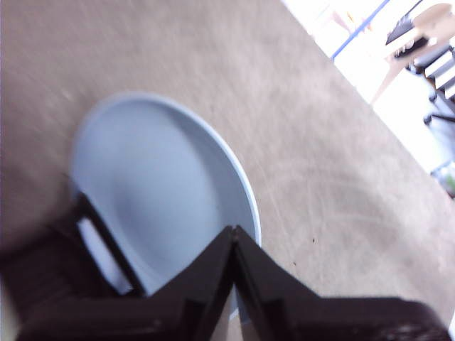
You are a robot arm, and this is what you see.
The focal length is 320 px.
- If the blue plate at (157, 178) must leave the photo by the nearest side, which way does it travel, left or right?
A) left
B) right
- A
- If I pad the canvas so the rack at (43, 263) ends up centred, which side needs no padding, left or right?
A) left
B) right
- B
- Which side of centre would the rack at (43, 263) appear on in a copy of this photo wrongly mirrored left-to-right once, left or right?
A) right
B) left
- A
